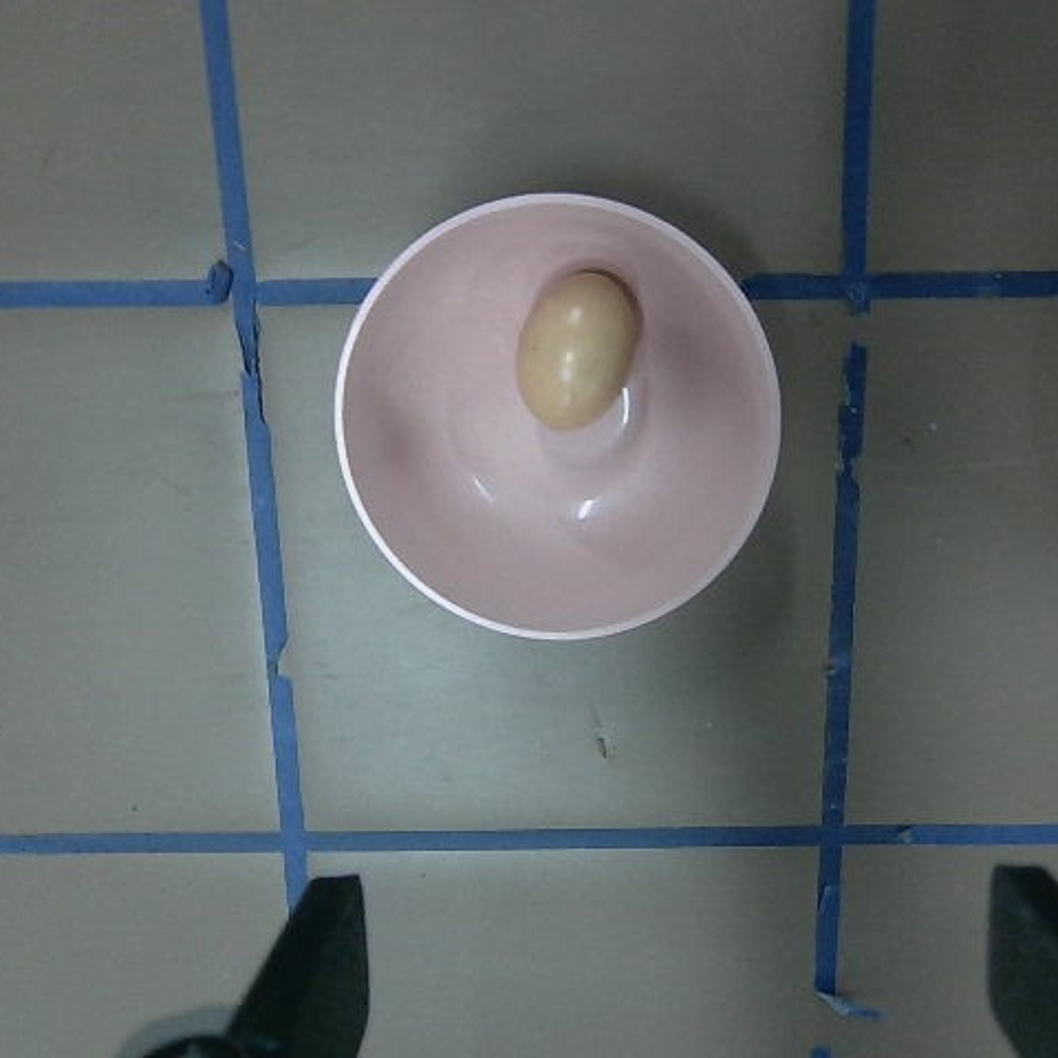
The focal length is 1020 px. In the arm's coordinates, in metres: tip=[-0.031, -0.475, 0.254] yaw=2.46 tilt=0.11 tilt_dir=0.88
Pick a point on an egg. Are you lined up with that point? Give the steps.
Egg: at (580, 329)
Where the gripper would land: (622, 544)
Gap right in the picture ≈ -0.014 m
Gap up in the picture ≈ 0.083 m
Picture right, in the arm's axes = (cos(yaw), sin(yaw)) = (cos(2.46), sin(2.46)) = (-0.777, 0.630)
Picture up, in the arm's axes = (-sin(yaw), cos(yaw)) = (-0.630, -0.777)
Move = gap right × picture right + gap up × picture up = -0.014 × (-0.777, 0.630) + 0.083 × (-0.630, -0.777) = (-0.041, -0.073) m
Target = tip + move = (-0.031, -0.475) + (-0.041, -0.073) = (-0.072, -0.548) m
Length of the move = √((-0.041)² + (-0.073)²) = 0.084 m
Lined up (within 0.02 m)? 0.084 ≥ 0.02, so no
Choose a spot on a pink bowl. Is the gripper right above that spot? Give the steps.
Pink bowl: at (547, 534)
Where the gripper would land: (622, 544)
Gap right in the picture ≈ -0.029 m
Gap up in the picture ≈ 0.004 m
Picture right, in the arm's axes = (cos(yaw), sin(yaw)) = (cos(2.46), sin(2.46)) = (-0.777, 0.630)
Picture up, in the arm's axes = (-sin(yaw), cos(yaw)) = (-0.630, -0.777)
Move = gap right × picture right + gap up × picture up = -0.029 × (-0.777, 0.630) + 0.004 × (-0.630, -0.777) = (0.020, -0.021) m
Target = tip + move = (-0.031, -0.475) + (0.020, -0.021) = (-0.011, -0.496) m
Length of the move = √(0.020² + (-0.021)²) = 0.029 m
Lined up (within 0.02 m)? 0.029 ≥ 0.02, so no
